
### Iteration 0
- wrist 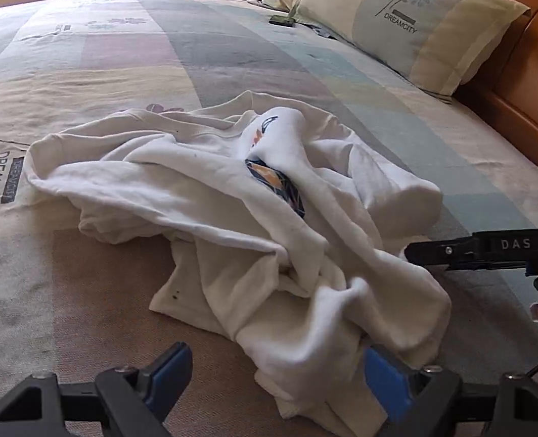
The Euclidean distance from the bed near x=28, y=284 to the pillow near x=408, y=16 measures 94.2 centimetres.
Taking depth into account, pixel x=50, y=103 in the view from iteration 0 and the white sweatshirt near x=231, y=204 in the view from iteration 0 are 34.8 centimetres apart.

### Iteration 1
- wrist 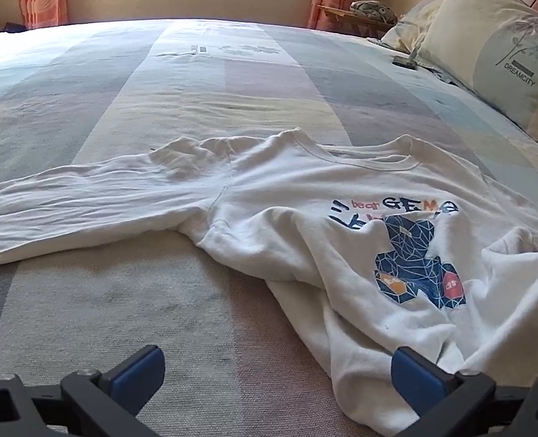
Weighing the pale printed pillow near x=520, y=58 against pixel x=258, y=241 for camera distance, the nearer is pixel x=258, y=241.
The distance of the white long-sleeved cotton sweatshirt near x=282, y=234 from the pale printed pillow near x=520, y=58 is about 89.9 centimetres.

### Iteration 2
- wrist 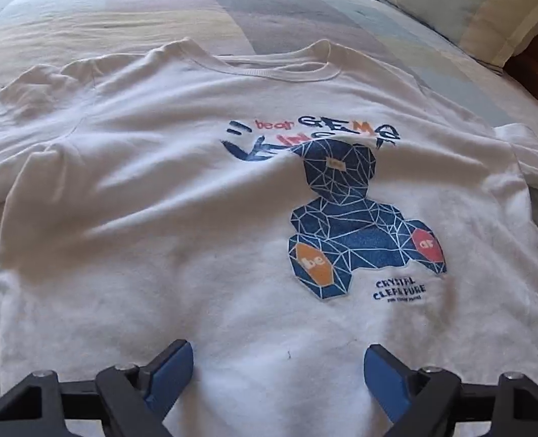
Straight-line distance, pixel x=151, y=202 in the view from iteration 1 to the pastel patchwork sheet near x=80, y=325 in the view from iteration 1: 14.0 centimetres.
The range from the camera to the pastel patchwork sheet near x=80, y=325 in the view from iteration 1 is 22.2 centimetres.
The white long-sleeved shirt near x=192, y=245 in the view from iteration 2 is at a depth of 18.6 centimetres.
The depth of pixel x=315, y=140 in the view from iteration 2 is 25.6 centimetres.
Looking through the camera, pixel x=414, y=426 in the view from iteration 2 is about 6.4 centimetres away.
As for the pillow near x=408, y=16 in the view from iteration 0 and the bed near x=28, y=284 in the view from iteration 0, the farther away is the pillow.
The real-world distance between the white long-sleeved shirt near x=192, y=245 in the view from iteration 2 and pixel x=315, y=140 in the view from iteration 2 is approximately 12.0 centimetres.
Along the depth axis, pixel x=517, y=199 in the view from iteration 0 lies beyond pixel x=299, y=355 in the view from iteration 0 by 34.1 centimetres.
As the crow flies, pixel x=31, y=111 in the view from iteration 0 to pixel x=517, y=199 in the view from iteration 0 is 70.5 centimetres.
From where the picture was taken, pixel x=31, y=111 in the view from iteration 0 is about 39.1 centimetres away.
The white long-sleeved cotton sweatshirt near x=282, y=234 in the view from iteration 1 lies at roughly 27.6 centimetres from the camera.
